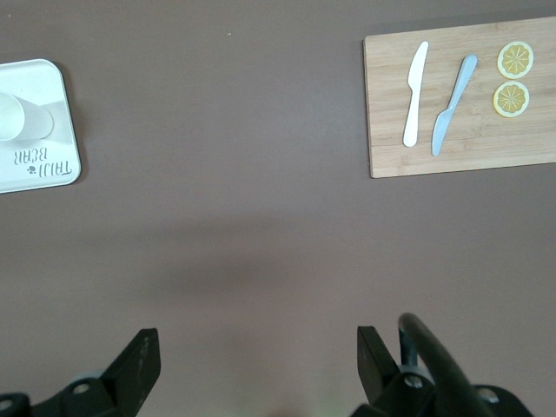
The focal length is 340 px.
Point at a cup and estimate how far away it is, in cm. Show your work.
Position in the image: (23, 121)
Edge pixels: (26, 101), (26, 139)
Apparent size = 139 - 101 = 38 px
Real size ≈ 6.2 cm
Depth = focal length × real size / apparent size = 340 × 6.2 / 38 = 55.5 cm
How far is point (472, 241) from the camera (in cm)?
61.2
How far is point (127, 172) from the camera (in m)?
0.61
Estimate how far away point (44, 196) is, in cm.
62.5
